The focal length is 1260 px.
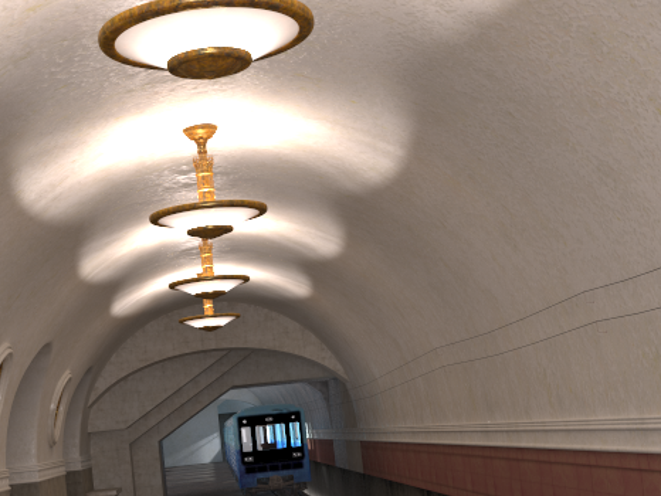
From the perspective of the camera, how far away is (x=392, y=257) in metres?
14.2

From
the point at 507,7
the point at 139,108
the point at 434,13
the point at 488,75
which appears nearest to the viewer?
the point at 507,7

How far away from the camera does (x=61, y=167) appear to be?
1036 cm

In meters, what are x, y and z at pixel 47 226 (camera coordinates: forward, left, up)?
(11.80, 2.68, 0.21)

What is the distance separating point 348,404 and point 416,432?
8801mm

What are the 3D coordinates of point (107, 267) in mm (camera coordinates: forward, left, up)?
(15964, 2856, -242)

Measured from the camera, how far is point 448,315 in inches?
550

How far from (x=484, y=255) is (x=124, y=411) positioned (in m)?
15.5

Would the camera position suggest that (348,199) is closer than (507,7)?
No

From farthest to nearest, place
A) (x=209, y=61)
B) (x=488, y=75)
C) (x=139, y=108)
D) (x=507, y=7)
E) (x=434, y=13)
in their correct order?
(x=139, y=108)
(x=488, y=75)
(x=434, y=13)
(x=507, y=7)
(x=209, y=61)

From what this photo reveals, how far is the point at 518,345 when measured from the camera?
11.8 meters

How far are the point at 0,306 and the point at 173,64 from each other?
24.1 ft

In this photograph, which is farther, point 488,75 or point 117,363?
point 117,363

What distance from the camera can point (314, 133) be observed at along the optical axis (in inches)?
427

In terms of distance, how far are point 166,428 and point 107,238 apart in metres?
13.3

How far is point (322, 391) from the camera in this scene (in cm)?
3151

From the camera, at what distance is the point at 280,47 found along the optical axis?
618cm

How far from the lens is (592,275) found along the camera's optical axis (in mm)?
9130

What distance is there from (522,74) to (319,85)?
2177 millimetres

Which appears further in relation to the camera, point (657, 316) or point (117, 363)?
point (117, 363)

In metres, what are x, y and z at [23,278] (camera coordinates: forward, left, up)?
(12.69, 3.14, -0.31)

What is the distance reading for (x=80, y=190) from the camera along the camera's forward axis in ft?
37.5

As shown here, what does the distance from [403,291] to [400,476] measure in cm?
627
